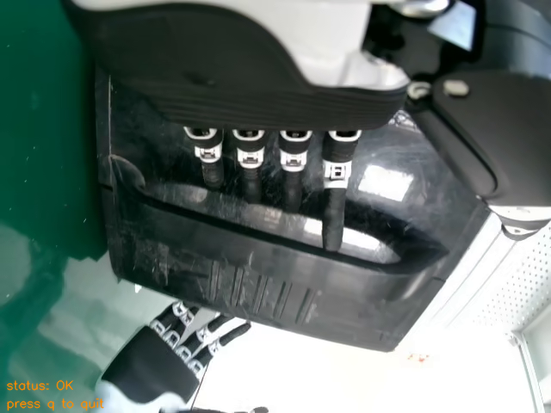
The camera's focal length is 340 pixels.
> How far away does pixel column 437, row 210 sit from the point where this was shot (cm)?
17.1 cm
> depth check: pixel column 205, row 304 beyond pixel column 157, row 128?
Yes
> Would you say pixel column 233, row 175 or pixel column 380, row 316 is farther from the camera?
Pixel column 380, row 316
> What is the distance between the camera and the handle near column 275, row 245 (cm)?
19.1 cm
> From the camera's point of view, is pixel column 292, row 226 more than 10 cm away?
Yes
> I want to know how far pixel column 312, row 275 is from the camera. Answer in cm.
19.8 cm
